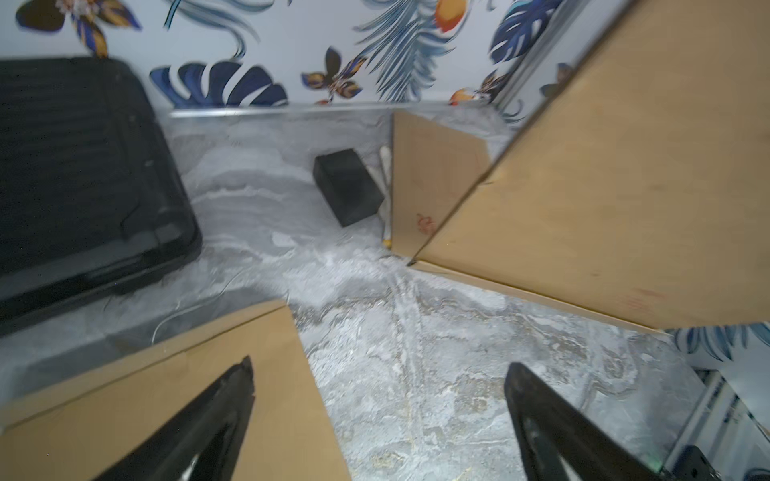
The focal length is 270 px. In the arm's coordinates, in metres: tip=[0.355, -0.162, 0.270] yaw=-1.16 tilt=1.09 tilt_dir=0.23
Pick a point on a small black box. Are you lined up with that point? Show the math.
Small black box: at (349, 184)
Going straight down, the gripper lands at: (304, 409)
Error right in the image ~ 0.023 m
Error up in the image ~ 0.277 m
Image right, in the arm's axes = (cos(yaw), sin(yaw)) = (cos(-1.16), sin(-1.16)) = (0.399, -0.917)
Image up, in the arm's axes = (-sin(yaw), cos(yaw)) = (0.917, 0.399)
Move = error right * image right + error up * image up = 0.023 * (0.399, -0.917) + 0.277 * (0.917, 0.399) = (0.263, 0.089) m
New position = tip + move = (0.355, -0.162) + (0.263, 0.089) = (0.618, -0.073) m
Length of the move = sqrt(0.263**2 + 0.089**2) = 0.278 m
Lined up (within 0.02 m)? 0.278 >= 0.02, so no
